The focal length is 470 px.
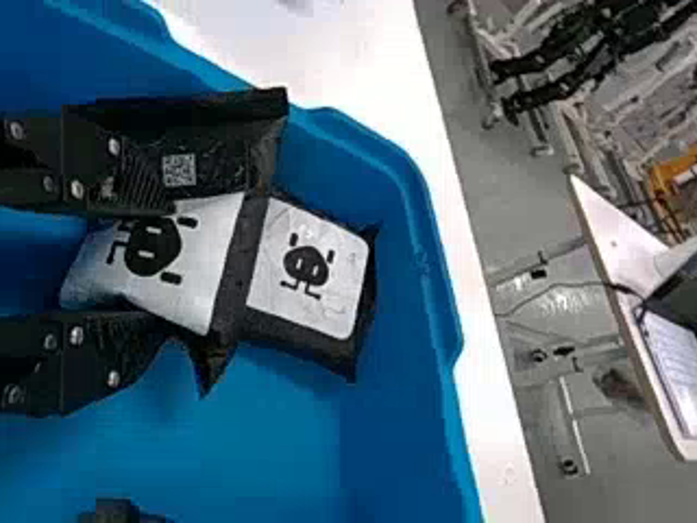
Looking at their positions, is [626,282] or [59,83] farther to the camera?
[626,282]

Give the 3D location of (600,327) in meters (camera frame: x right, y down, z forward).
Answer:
(1.477, 0.392, 2.868)

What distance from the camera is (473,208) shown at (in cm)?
237.6

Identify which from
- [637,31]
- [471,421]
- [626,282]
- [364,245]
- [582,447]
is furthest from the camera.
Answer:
[637,31]

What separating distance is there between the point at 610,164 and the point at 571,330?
288.5cm

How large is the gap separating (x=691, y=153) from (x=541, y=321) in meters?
4.236

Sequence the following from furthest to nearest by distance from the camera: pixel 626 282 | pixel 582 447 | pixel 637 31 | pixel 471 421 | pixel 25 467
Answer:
pixel 637 31
pixel 582 447
pixel 626 282
pixel 471 421
pixel 25 467

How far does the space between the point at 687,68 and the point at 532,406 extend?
3.718 m

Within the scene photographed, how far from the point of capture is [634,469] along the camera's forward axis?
8.070 ft

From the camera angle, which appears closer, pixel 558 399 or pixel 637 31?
pixel 558 399

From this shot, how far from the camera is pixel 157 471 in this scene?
183 mm

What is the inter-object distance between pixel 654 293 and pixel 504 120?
8.248 feet

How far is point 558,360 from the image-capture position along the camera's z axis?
43.34 inches

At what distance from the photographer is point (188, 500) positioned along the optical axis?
0.187 m

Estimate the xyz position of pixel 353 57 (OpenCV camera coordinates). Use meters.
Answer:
(0.005, -0.194, 0.449)

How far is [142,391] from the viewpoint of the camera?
0.625 ft

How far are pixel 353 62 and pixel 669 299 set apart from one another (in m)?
0.888

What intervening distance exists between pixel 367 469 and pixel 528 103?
3.381 m

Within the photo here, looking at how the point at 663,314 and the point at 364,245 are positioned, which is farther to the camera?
the point at 663,314

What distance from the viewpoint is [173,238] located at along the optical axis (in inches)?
6.77

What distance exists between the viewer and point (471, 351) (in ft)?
1.291

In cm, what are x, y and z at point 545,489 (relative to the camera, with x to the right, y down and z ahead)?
(74.5, 86.5, 183.3)

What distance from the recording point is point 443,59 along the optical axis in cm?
285.2
